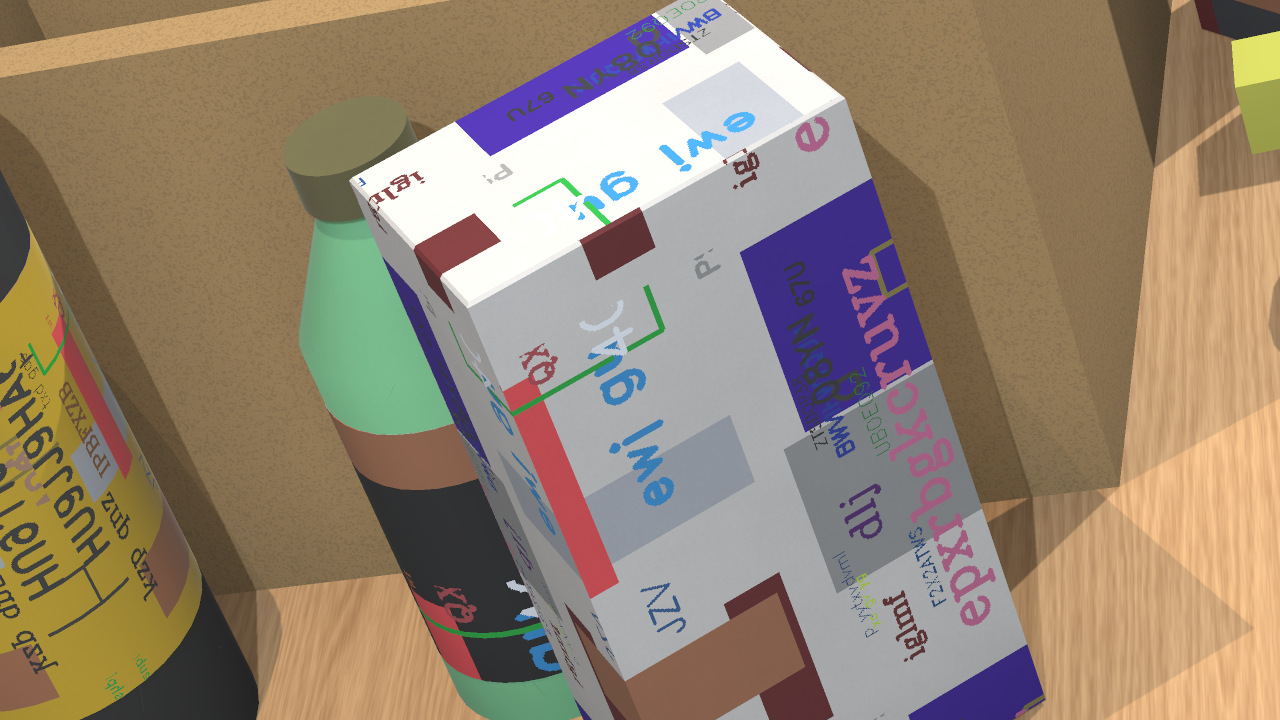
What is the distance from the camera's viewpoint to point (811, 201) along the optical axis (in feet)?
2.57

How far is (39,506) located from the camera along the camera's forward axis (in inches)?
34.82

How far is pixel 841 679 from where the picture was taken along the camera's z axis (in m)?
0.84

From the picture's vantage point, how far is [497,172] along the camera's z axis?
2.599 ft

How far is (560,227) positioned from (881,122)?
12.7 centimetres

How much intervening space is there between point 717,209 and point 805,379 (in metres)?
0.05

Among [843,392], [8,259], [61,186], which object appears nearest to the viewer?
[843,392]

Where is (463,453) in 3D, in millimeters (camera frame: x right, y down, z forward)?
(-41, 22, 873)

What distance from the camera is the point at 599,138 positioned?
0.79 metres

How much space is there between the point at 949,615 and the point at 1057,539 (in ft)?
0.25

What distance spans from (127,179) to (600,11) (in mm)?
134

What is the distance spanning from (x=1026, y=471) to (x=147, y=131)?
9.09 inches

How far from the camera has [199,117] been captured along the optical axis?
902 millimetres

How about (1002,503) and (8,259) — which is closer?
(8,259)

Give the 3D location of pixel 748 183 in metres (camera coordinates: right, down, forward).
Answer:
(0.022, -0.036, 0.774)

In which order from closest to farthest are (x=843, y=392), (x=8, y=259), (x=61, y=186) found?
1. (x=843, y=392)
2. (x=8, y=259)
3. (x=61, y=186)

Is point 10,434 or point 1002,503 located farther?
point 1002,503

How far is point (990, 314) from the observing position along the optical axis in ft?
2.95

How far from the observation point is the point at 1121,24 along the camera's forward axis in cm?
100.9

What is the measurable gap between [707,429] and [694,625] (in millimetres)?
49

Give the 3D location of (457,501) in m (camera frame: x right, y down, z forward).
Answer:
(-0.043, 0.033, 0.881)

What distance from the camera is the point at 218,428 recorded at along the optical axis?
967 millimetres
